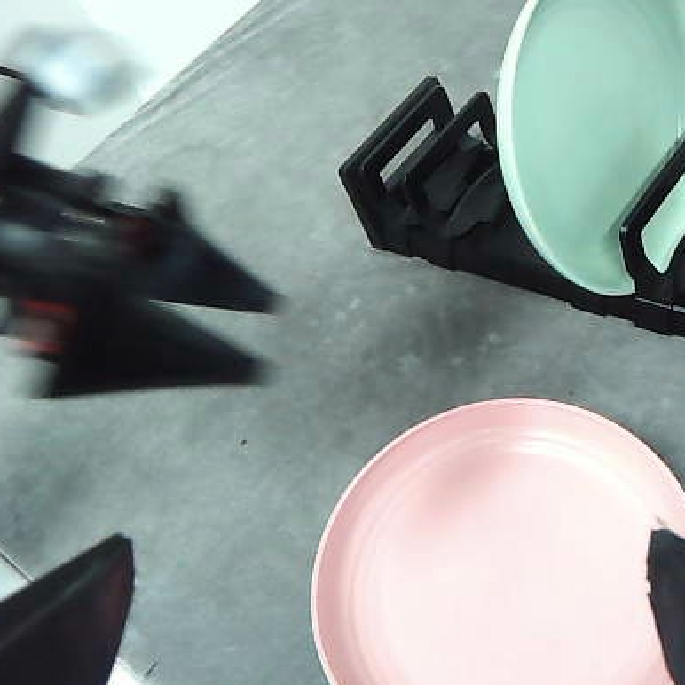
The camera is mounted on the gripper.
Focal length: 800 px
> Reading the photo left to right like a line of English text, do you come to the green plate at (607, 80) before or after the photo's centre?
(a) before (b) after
(b) after
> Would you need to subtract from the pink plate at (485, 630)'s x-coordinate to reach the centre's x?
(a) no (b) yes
(b) yes
